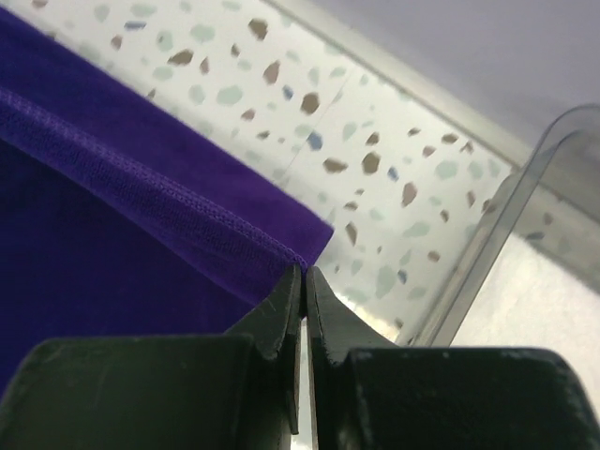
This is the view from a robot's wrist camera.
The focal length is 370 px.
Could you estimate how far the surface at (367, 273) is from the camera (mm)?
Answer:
298
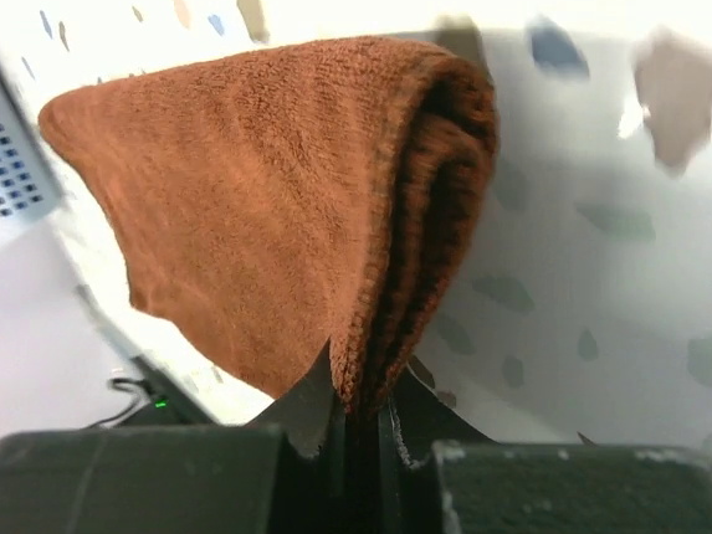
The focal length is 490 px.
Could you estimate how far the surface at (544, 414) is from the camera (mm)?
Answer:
129
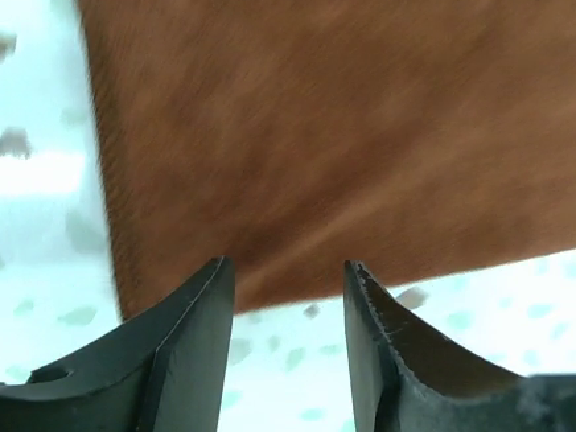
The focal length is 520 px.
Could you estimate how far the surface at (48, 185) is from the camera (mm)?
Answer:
185
